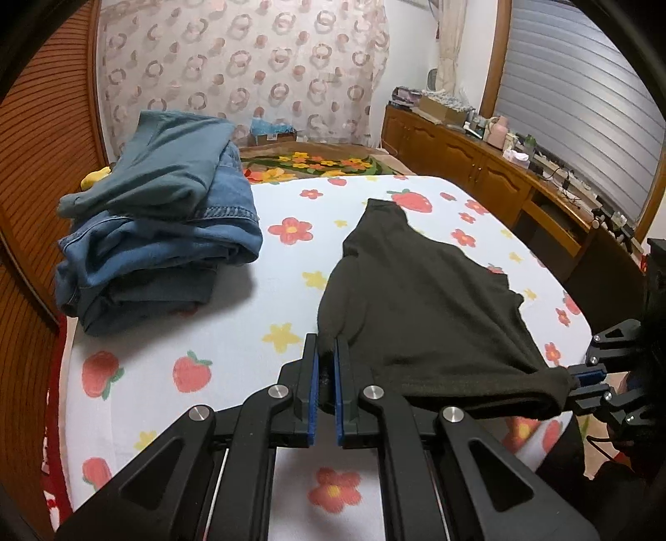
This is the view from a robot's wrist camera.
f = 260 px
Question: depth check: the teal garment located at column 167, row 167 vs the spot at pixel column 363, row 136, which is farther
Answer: The spot at pixel column 363, row 136.

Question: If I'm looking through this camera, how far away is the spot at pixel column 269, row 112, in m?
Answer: 1.609 meters.

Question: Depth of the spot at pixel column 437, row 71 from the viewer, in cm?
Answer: 141.8 centimeters.

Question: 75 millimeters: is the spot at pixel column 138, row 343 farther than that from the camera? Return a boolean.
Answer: True

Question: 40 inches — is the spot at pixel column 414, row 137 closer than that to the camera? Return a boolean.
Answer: False

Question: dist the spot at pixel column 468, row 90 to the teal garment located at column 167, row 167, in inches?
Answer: 87.9 inches.

